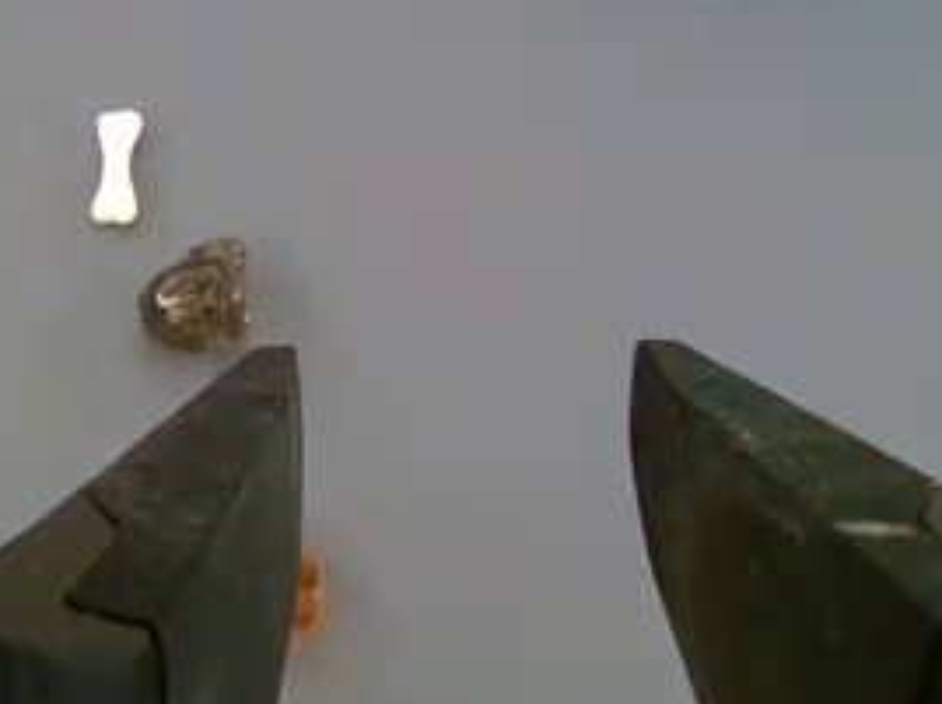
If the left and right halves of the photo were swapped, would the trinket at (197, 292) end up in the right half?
yes
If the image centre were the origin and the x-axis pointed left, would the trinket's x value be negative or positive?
positive
